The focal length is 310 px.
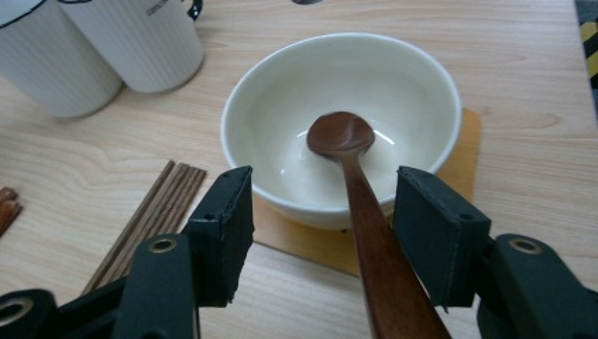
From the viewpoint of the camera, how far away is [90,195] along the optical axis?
24.5 cm

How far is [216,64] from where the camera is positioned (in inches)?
12.26

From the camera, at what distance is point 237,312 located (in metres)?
0.176

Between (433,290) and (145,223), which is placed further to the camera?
(145,223)

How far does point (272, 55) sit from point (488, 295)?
16.5cm

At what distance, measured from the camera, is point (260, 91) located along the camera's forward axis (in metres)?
0.189

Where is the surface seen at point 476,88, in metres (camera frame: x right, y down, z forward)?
(0.137, -0.062, 0.235)

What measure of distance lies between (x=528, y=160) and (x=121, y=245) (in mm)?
278

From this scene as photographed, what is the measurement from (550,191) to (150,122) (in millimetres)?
309

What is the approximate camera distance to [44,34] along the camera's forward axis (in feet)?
0.787

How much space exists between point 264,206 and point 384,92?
0.109 m

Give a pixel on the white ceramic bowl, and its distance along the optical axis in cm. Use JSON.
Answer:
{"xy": [342, 92], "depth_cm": 21.0}

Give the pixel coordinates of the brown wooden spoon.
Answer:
[353, 175]

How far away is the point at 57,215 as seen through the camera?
0.787ft

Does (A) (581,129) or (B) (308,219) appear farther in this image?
(A) (581,129)

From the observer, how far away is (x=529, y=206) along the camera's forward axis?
7.06 inches

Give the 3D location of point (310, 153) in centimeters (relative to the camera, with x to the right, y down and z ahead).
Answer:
(0.9, -1.1, 22.0)

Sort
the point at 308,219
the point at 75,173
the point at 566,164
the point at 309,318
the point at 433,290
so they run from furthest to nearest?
the point at 75,173 > the point at 566,164 > the point at 309,318 > the point at 308,219 > the point at 433,290

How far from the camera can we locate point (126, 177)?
0.249 meters
